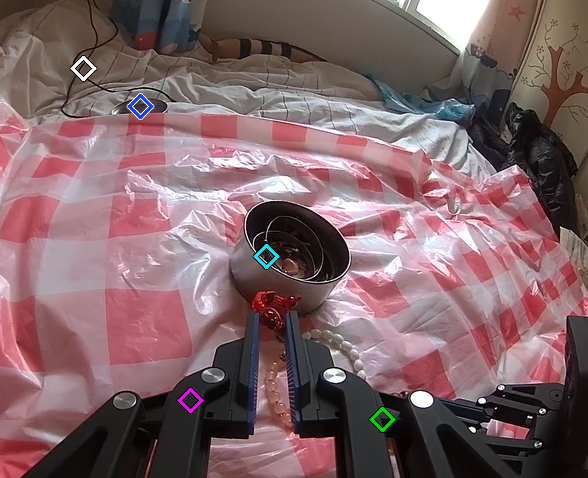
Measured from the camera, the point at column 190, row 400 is 6.4cm away.
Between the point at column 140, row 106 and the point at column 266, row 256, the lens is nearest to the point at column 266, row 256.
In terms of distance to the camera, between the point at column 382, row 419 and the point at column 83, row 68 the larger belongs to the point at column 83, row 68.
